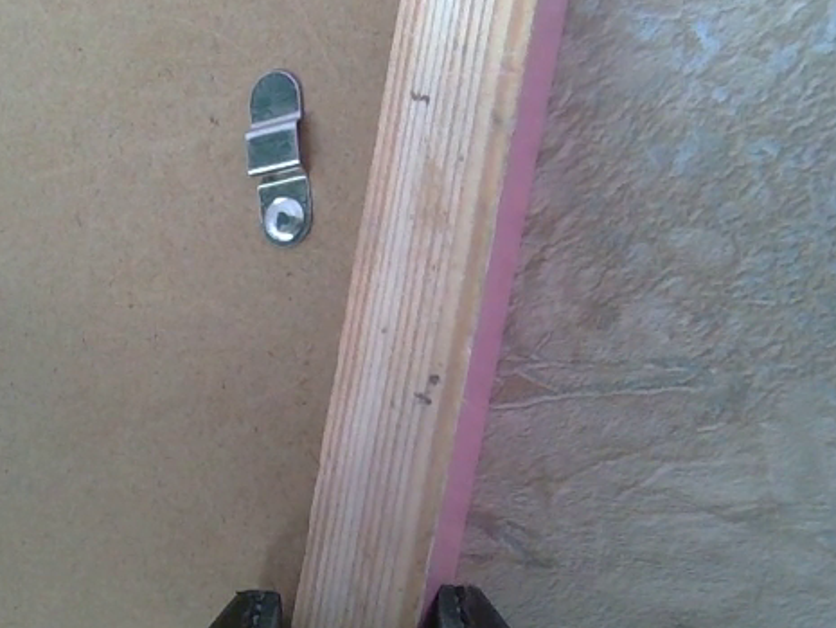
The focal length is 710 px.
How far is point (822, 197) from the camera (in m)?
0.08
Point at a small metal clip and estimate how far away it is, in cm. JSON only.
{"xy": [274, 101], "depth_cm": 10.2}
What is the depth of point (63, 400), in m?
0.12
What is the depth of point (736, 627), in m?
0.09
